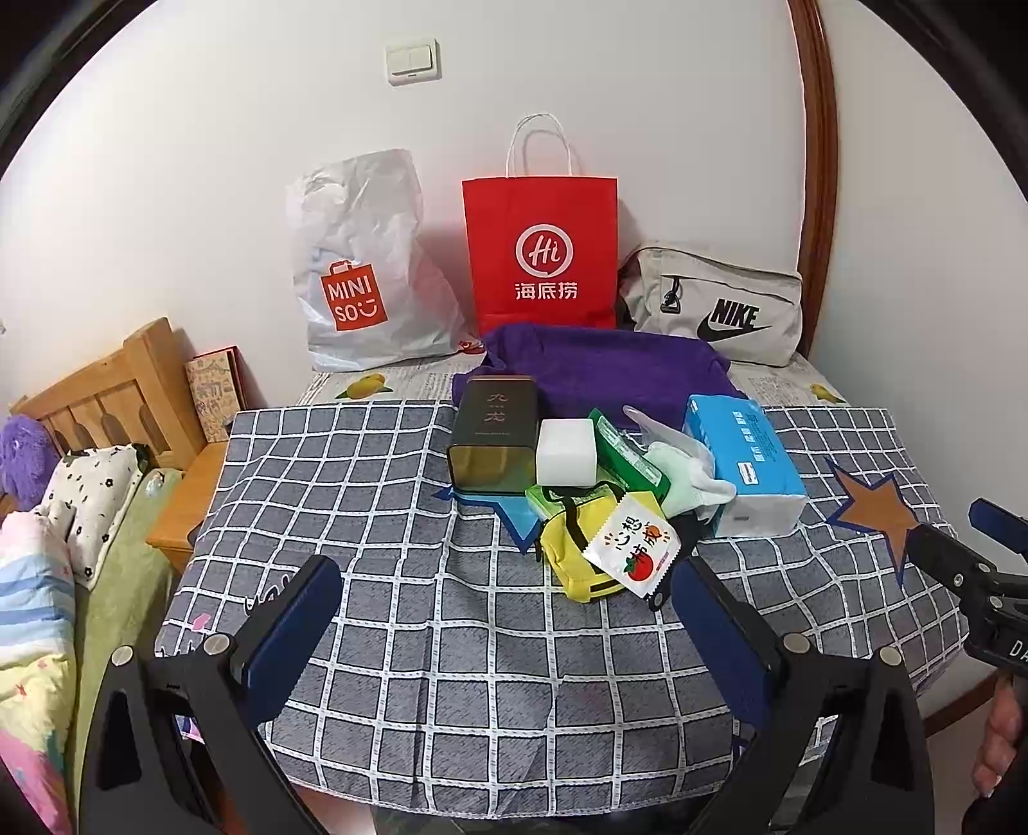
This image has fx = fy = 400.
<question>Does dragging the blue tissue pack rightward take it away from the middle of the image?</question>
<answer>yes</answer>
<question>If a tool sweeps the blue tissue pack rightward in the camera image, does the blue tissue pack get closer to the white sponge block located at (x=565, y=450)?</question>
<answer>no</answer>
